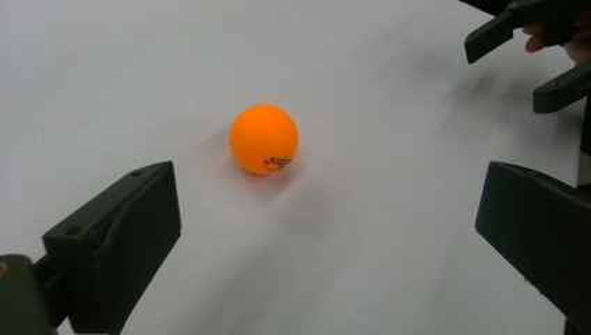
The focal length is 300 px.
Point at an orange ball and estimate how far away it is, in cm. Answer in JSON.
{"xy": [265, 140], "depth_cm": 16.1}
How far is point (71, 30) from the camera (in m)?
0.239
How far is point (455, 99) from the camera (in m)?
0.277
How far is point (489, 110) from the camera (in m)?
0.276
